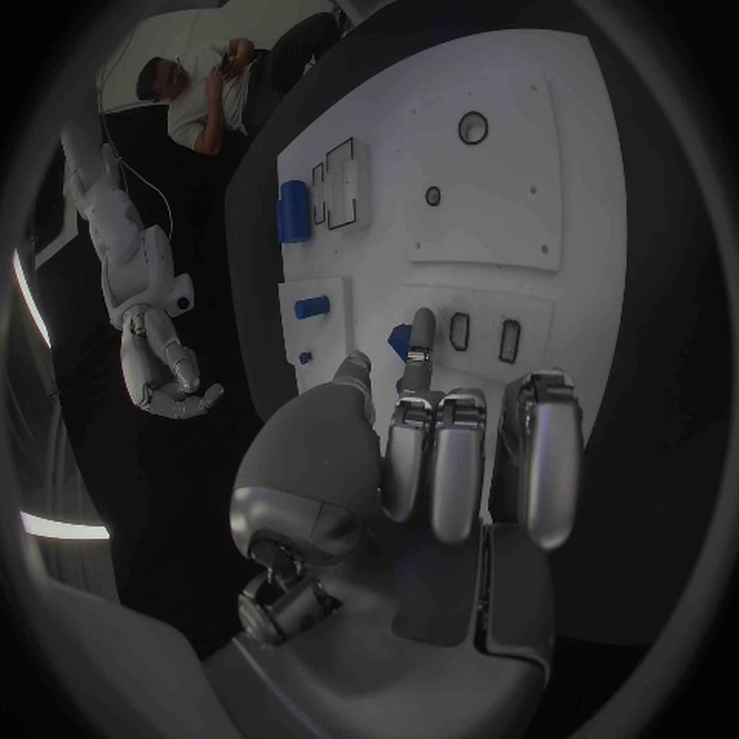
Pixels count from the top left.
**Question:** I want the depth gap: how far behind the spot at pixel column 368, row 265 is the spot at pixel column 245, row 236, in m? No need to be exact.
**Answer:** 0.19

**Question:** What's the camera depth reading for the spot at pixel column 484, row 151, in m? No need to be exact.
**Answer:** 0.10

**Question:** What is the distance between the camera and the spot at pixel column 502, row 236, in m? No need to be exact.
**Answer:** 0.11

